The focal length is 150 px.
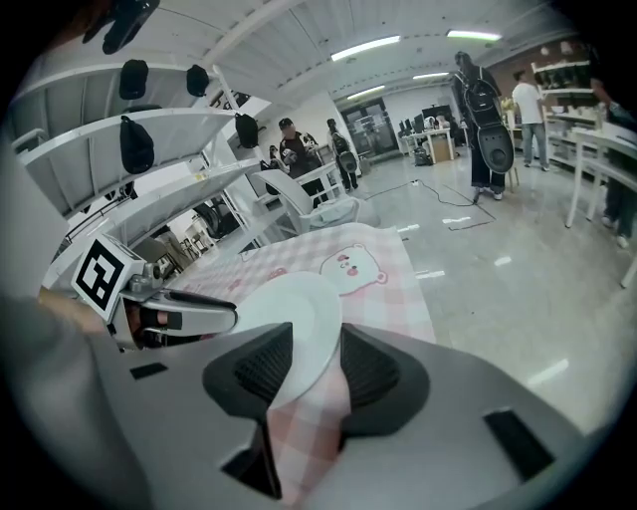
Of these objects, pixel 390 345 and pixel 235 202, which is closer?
pixel 390 345

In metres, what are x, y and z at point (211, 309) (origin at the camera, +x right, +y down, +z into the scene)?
(-0.113, 0.060, 0.131)

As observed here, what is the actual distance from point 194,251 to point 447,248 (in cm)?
474.6

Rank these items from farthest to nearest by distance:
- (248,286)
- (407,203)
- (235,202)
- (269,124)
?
(269,124), (407,203), (235,202), (248,286)

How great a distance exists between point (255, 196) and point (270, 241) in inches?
20.22

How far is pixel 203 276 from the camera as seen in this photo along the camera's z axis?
0.419 meters

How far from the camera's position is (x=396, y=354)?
6.1 cm

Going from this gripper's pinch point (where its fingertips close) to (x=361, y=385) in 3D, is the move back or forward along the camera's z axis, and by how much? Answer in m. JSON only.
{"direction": "back", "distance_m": 0.031}

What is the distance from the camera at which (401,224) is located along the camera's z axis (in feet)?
4.519

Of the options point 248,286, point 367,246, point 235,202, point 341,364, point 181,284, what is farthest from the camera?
point 235,202

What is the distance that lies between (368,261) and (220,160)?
5.340 feet

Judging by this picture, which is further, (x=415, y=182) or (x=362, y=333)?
(x=415, y=182)

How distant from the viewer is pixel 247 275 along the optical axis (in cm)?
28.0

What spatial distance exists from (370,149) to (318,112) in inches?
79.14

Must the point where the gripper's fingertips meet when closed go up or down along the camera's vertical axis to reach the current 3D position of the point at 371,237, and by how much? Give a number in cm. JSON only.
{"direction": "up", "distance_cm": 7.4}

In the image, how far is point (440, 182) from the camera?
1771mm

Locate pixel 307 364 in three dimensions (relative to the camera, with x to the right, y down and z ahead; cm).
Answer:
(-1.0, 9.2, 10.5)

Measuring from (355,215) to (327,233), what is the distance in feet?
1.686

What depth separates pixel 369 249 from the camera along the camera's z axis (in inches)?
7.67

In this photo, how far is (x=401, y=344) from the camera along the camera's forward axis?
0.069m

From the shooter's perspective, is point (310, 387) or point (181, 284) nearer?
point (310, 387)

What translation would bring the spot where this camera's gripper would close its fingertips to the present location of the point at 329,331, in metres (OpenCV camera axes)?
(0.016, 0.018, 0.018)

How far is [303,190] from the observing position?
107.3 centimetres

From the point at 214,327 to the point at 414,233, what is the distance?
56.75 inches

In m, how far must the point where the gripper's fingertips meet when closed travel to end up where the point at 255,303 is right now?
0.085

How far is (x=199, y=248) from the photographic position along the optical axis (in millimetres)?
3333

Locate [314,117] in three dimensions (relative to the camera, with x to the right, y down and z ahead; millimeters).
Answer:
(-159, -3831, 3416)
